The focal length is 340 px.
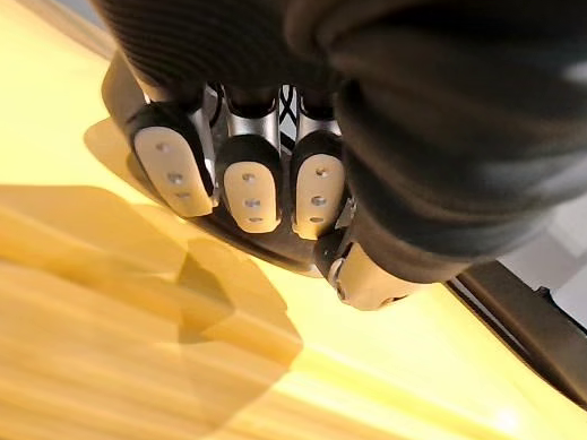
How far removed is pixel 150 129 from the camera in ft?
0.32

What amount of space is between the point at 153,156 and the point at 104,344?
0.181ft

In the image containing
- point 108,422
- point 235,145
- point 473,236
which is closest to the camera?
point 473,236

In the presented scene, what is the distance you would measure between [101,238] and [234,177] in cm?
4.4

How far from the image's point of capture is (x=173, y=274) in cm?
10.5

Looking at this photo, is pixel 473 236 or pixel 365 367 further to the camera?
pixel 365 367

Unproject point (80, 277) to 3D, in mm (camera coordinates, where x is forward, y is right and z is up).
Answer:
(89, -56, -15)

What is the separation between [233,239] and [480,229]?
0.11 metres

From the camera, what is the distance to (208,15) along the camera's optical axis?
68 millimetres

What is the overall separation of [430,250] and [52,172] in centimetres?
12.2

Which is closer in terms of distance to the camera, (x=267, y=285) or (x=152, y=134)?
(x=152, y=134)

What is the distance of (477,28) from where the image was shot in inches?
1.73

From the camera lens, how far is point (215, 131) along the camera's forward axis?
12.8 centimetres

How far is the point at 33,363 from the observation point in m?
0.08

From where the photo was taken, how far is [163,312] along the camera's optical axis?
0.310 ft

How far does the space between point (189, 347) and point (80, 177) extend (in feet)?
0.26

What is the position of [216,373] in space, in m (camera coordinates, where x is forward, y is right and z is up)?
(0.091, -0.021, -0.042)

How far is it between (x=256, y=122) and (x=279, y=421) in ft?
0.31

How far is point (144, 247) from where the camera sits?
0.358ft

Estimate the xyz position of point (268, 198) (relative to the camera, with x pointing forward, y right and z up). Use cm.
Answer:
(12.3, -0.9, 0.8)

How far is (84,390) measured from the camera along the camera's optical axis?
83mm

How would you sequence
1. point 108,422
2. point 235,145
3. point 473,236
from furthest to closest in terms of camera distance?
1. point 235,145
2. point 108,422
3. point 473,236

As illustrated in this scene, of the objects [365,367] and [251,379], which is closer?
[251,379]
